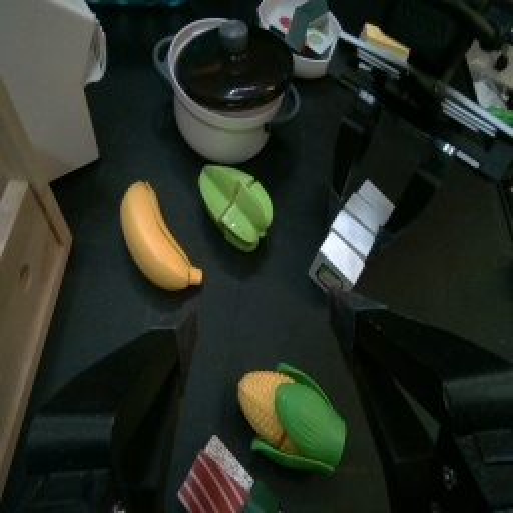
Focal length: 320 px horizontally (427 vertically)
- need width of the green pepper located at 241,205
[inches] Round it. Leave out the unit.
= 2
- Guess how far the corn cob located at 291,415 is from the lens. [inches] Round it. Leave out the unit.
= 9
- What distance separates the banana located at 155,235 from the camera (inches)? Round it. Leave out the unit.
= 11
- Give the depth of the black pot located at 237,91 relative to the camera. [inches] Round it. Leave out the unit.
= 12
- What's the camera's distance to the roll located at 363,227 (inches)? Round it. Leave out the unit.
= 12
